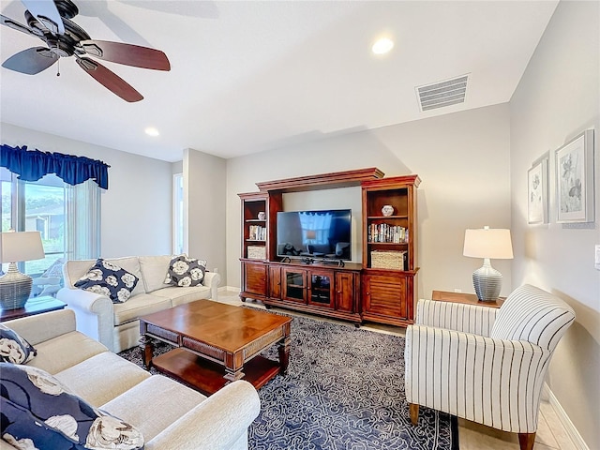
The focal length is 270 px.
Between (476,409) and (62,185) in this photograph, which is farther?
(62,185)

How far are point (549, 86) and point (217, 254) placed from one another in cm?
489

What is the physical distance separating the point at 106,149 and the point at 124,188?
2.27 ft

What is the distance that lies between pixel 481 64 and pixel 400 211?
1.74 metres

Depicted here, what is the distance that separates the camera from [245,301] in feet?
14.9

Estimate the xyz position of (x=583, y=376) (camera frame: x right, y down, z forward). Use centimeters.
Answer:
(156, 83, 147)

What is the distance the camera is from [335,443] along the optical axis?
1.54m

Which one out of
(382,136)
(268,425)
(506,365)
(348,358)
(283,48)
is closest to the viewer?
(506,365)

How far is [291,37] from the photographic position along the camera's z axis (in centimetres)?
198

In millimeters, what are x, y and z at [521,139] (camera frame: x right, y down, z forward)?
(2139, -828, 2582)

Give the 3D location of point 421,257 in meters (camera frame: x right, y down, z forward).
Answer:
(1.58, 0.42, 3.48)

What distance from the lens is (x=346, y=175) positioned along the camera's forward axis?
11.5 feet

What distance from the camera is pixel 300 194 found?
14.4 ft

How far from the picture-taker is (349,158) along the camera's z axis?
4.00 m

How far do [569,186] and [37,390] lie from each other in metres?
2.52

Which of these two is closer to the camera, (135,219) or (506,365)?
(506,365)

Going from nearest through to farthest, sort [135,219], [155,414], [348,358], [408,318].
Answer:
[155,414]
[348,358]
[408,318]
[135,219]

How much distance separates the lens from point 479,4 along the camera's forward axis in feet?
5.62

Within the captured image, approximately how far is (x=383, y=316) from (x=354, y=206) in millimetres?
1533

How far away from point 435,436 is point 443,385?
0.35 meters

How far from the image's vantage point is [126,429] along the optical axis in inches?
31.9

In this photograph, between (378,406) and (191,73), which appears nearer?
(378,406)

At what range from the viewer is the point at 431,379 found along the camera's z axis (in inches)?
60.6
